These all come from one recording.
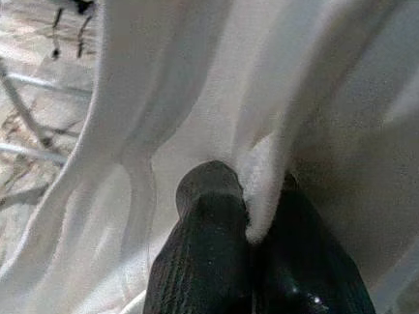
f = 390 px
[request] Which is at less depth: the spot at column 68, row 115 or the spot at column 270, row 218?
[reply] spot at column 270, row 218
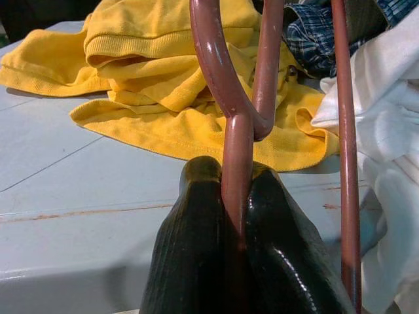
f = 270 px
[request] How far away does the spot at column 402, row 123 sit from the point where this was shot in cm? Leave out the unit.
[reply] 17.6
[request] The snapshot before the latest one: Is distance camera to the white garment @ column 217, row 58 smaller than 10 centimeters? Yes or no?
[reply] Yes.
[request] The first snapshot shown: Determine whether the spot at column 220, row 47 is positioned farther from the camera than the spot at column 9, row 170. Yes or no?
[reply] No.
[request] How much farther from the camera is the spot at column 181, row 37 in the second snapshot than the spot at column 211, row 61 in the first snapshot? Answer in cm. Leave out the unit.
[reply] 13.4
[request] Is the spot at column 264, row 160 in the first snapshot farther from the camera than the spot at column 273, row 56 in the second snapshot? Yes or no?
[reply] No.
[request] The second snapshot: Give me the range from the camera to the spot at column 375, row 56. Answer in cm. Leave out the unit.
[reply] 18.0
